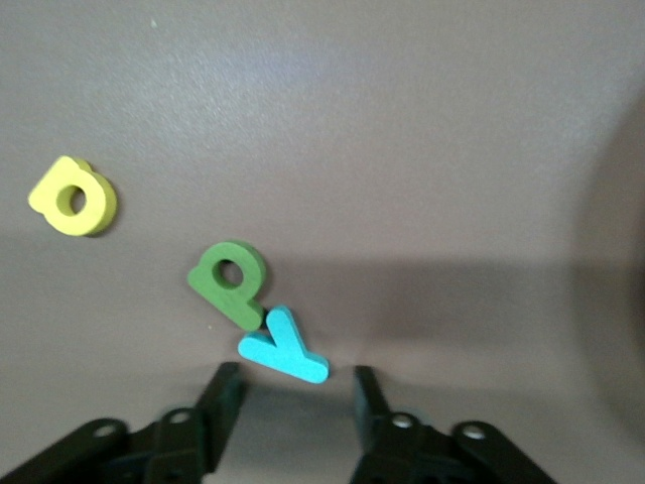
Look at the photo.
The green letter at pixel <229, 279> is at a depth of 15 centimeters.
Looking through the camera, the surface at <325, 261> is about 15 centimeters away.
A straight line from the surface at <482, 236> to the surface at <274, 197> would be 8 centimeters long.
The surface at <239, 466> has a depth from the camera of 16 centimeters.
